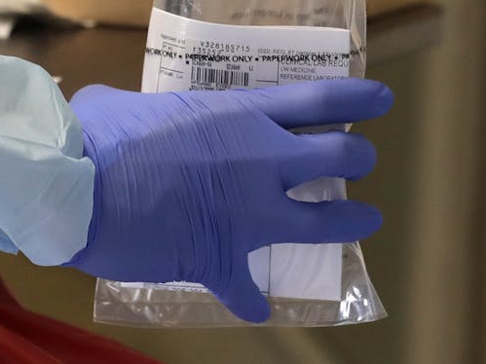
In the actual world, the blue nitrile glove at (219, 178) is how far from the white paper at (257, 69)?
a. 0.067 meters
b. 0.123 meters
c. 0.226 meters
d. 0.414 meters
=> a. 0.067 meters
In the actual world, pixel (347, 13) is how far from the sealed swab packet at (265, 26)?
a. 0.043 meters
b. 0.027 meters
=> a. 0.043 meters
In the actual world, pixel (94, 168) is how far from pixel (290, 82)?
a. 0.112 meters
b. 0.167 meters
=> a. 0.112 meters
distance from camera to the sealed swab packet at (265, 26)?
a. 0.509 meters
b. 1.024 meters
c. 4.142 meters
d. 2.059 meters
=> b. 1.024 meters
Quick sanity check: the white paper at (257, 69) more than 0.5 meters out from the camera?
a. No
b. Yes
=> b. Yes
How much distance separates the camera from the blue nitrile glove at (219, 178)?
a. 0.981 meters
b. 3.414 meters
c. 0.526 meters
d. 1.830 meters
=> a. 0.981 meters
